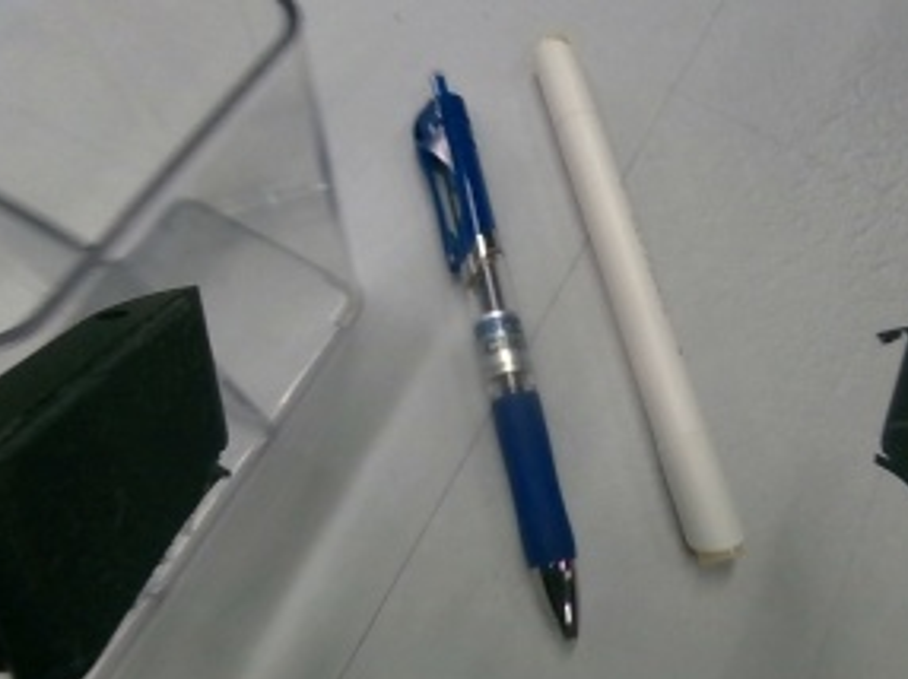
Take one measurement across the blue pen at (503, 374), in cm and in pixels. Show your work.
True size ≈ 14.0 cm
Opposite edges: (432, 95), (571, 636)
Apparent size = √((571 - 432)² + (636 - 95)²) = 559 px
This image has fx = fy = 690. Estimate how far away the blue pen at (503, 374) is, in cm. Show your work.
Distance from the camera = focal length × true size / apparent size = 690 × 14.0 / 559 = 17.3 cm
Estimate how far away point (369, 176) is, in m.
0.184
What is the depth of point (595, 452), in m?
0.165
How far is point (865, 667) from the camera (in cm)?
15.4
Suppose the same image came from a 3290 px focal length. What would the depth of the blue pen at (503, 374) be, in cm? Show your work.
Distance from the camera = focal length × true size / apparent size = 3290 × 14.0 / 559 = 82.4 cm
